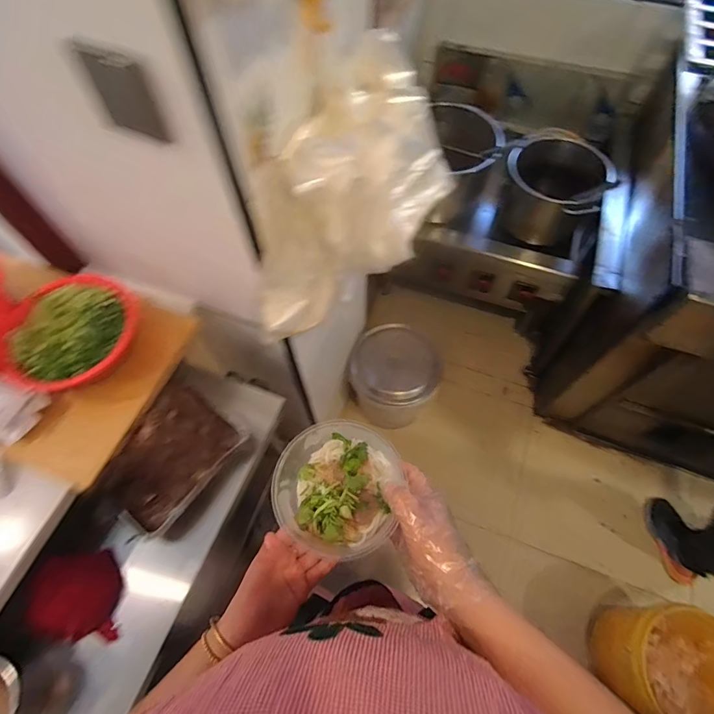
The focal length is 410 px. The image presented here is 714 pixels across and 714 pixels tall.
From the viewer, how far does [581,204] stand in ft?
3.935

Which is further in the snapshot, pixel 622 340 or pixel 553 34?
pixel 553 34

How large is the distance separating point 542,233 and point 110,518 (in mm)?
1430

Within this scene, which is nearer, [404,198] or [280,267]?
[280,267]

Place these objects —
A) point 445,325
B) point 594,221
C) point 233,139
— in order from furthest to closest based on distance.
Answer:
point 445,325, point 594,221, point 233,139

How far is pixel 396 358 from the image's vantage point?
4.343ft

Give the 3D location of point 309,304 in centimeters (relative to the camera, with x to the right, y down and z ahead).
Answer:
(-7.4, -8.3, 64.4)

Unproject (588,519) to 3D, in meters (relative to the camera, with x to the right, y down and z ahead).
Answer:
(0.781, 0.549, 1.379)

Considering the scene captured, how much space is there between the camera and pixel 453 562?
39.6 cm

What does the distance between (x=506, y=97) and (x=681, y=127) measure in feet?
2.161

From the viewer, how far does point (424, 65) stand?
1579mm

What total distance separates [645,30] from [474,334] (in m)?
1.125

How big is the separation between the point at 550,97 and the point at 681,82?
1.553ft

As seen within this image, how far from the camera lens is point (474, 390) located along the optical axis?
5.193 ft

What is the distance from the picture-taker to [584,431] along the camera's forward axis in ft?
4.742

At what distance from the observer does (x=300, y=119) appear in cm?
53.6

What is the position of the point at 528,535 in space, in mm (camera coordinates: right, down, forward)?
(569, 591, 1355)

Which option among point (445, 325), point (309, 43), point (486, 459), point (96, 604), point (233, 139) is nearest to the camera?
point (233, 139)

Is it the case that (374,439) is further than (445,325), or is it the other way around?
(445,325)

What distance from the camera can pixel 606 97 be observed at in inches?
55.16

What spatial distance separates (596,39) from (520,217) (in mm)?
672

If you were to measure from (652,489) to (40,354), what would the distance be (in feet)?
5.888

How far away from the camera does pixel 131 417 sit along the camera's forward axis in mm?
630
